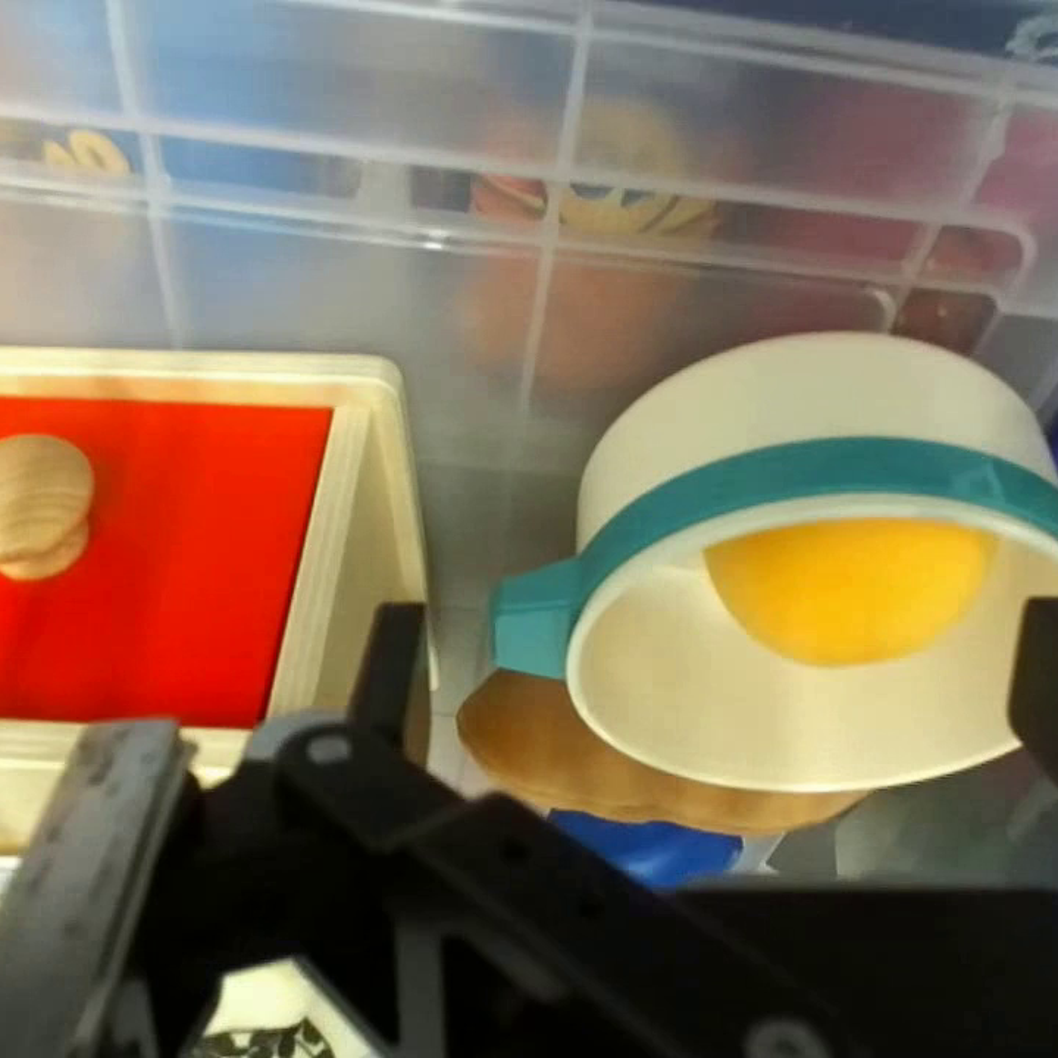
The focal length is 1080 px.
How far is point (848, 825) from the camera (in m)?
0.50
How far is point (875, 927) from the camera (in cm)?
9.1
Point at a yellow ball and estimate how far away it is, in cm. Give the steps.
Location: (845, 589)
Edge pixels: (724, 602), (981, 580)
Size in pixels = √((981 − 724)² + (602 − 580)²) = 258 px
Physical size ≈ 5.8 cm
Depth = focal length × physical size / size in pixels = 1080 × 5.8 / 258 = 24.3 cm
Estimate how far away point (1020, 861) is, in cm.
38.6
